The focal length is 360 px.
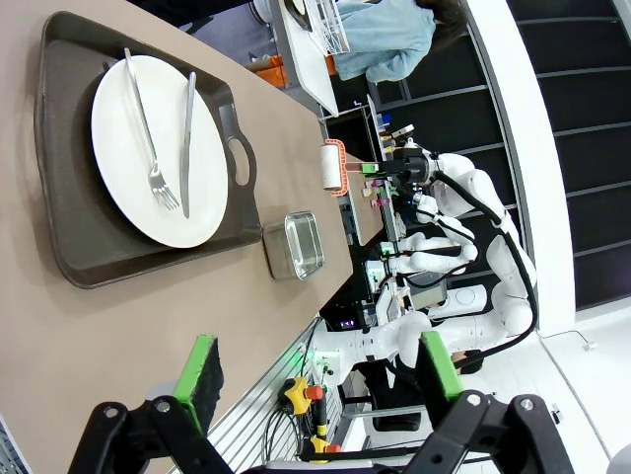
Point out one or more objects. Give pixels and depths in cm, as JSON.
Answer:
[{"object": "plate", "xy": [158, 148], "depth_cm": 40.8}]

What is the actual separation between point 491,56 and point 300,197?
4518mm

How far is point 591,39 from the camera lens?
3343 millimetres

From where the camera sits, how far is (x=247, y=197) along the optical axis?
0.60 m

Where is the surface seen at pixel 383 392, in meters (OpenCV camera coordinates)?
(0.488, 1.059, 2.360)

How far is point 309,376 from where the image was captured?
3.538 ft

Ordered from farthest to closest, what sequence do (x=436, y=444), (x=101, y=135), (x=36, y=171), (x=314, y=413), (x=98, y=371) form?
(x=314, y=413)
(x=101, y=135)
(x=98, y=371)
(x=36, y=171)
(x=436, y=444)

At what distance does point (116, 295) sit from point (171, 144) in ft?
0.70

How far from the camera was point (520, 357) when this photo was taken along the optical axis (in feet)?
12.45

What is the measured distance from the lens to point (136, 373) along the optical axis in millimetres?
324

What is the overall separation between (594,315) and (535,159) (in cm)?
237.6

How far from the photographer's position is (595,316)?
12.811ft

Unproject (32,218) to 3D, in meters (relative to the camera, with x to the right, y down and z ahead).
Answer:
(-0.245, -0.021, 0.243)

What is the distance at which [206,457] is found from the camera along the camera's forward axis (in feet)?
0.26

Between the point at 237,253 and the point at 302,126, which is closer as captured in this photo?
the point at 237,253

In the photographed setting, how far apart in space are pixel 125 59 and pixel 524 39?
17.112 ft

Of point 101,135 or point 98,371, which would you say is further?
point 101,135

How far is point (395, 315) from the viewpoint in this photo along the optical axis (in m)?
2.63
